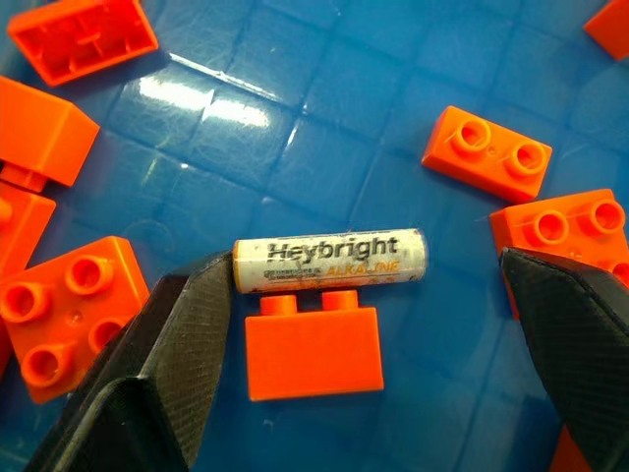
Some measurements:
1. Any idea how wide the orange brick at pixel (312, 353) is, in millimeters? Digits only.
19
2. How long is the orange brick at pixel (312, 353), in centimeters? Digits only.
3.1
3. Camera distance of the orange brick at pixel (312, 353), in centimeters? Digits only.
9.0
